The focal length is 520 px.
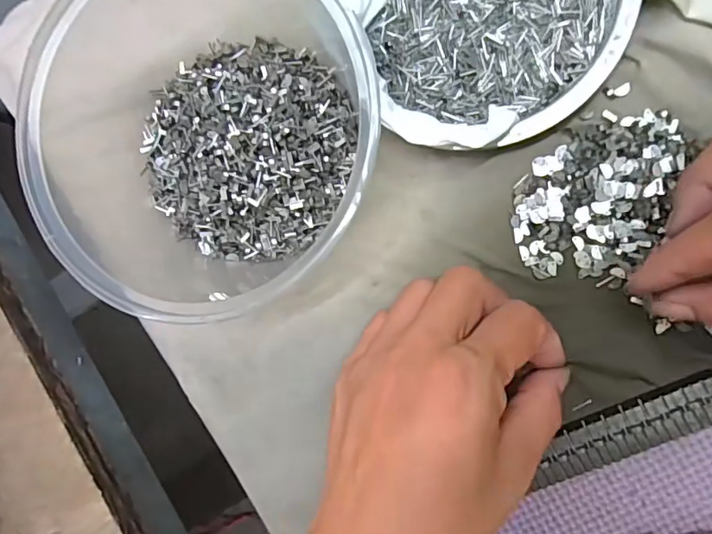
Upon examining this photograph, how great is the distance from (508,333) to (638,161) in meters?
0.094

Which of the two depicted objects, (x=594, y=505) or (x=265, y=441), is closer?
(x=594, y=505)

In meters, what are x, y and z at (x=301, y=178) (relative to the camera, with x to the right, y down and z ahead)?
(-0.025, -0.041, 0.239)

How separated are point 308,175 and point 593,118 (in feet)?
0.409

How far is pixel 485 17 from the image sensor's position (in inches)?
8.85

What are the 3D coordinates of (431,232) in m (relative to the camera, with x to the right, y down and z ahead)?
(0.034, -0.016, 0.237)

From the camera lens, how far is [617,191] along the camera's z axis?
0.215m

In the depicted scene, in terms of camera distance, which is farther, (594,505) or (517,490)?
(594,505)

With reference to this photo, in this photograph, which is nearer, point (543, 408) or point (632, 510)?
point (543, 408)

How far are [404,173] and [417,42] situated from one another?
0.058 metres

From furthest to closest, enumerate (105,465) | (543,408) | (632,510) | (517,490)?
(105,465) > (632,510) > (543,408) > (517,490)

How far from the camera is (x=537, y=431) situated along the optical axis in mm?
195

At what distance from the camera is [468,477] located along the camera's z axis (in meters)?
0.167

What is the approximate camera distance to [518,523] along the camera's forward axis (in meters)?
0.237

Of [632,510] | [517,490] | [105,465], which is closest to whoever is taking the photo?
[517,490]

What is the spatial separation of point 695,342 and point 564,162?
90 mm

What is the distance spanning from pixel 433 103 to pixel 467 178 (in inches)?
1.44

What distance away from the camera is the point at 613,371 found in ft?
0.733

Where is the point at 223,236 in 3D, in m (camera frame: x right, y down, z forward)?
(-0.064, -0.015, 0.249)

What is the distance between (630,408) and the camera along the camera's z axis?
21.4cm

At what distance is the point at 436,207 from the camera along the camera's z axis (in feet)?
0.776

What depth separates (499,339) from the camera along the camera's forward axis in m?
0.182

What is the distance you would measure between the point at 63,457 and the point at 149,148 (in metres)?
0.153
